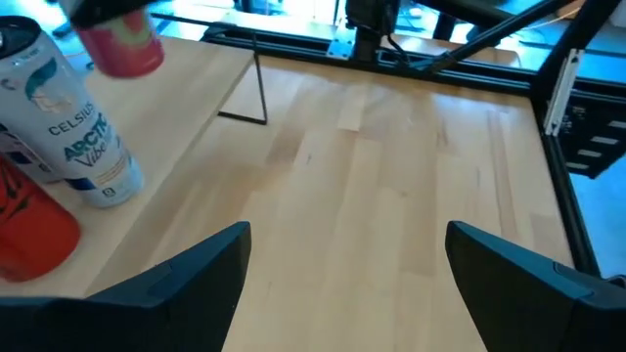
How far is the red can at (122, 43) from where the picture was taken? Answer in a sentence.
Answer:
The red can at (122, 43) has a depth from the camera of 26cm.
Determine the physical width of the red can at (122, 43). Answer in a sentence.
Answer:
The red can at (122, 43) measures 6cm across.
